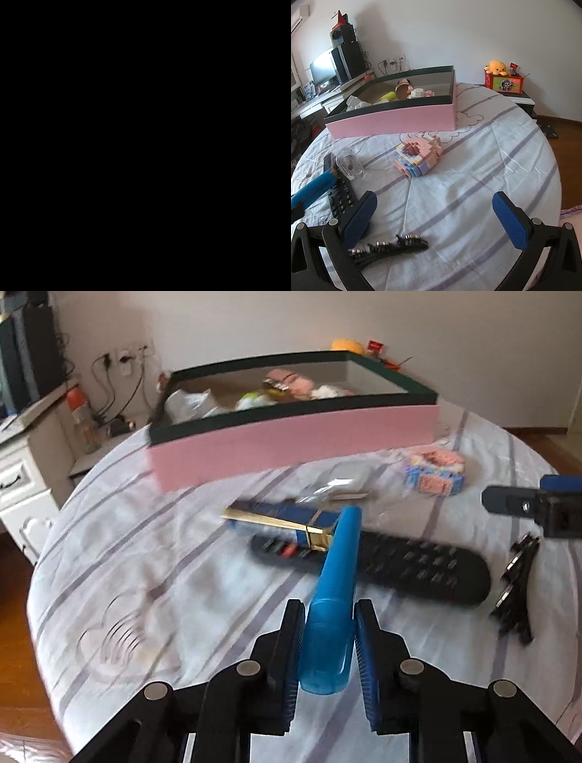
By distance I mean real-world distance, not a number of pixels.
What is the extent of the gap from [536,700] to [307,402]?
26.5 cm

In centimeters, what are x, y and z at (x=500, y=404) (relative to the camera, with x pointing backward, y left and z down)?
(-170.1, -148.0, -89.8)

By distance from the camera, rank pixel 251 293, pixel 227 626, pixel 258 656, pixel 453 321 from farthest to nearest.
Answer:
pixel 453 321 > pixel 251 293 > pixel 227 626 > pixel 258 656

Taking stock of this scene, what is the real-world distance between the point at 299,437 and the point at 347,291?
1.315 meters

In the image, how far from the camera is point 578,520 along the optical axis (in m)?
0.099

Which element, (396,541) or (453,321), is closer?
(396,541)

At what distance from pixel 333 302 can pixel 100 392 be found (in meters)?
1.105

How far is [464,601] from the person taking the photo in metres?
0.144

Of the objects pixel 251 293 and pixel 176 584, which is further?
pixel 251 293

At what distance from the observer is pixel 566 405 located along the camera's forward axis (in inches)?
73.03

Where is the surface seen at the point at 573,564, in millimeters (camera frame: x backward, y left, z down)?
(-157, -212, 28)

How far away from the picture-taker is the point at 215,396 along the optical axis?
1.392ft

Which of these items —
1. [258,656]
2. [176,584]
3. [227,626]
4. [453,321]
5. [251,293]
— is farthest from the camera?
[453,321]

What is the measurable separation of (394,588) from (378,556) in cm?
2.2

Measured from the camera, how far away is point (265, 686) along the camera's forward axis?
70 millimetres

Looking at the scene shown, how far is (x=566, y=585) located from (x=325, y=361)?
440 millimetres

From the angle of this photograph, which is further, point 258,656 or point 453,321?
point 453,321

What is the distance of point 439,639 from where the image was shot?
139 mm

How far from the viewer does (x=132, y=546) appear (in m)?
0.205

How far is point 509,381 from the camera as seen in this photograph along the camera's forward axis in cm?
157.8

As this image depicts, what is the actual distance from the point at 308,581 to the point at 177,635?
80 mm

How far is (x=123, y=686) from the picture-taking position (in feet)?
0.421

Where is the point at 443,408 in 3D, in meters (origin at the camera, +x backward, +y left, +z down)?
(-0.375, -0.212, -0.171)
